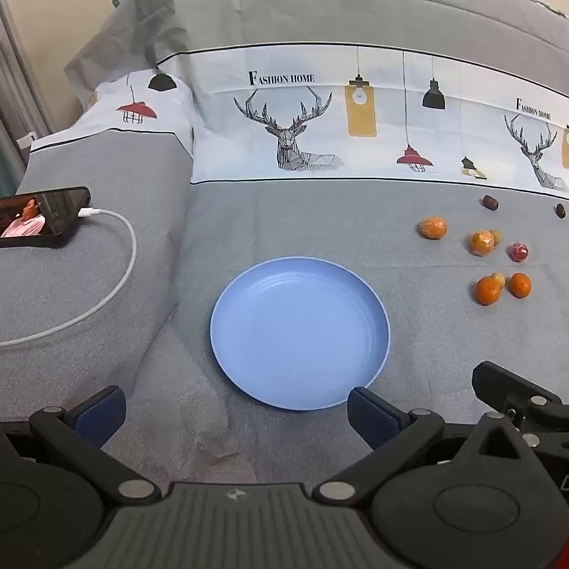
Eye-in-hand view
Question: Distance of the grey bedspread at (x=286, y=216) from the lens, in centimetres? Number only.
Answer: 50.8

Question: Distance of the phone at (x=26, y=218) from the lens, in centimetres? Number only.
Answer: 29.7

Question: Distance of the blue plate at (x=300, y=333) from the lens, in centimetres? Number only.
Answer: 38.2

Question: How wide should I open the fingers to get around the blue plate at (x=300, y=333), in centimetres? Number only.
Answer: 19.9

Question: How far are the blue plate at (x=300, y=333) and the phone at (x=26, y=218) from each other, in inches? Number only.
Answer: 12.8

